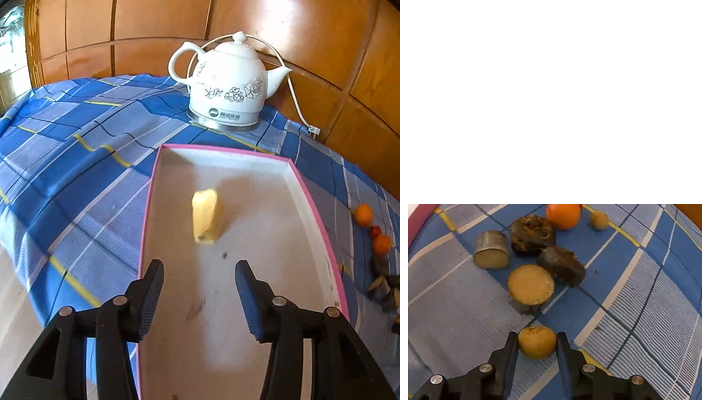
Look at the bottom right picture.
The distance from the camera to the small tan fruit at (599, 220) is 17 centimeters.
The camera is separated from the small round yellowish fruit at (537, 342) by 10 centimeters.
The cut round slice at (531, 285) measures 4 centimeters across.
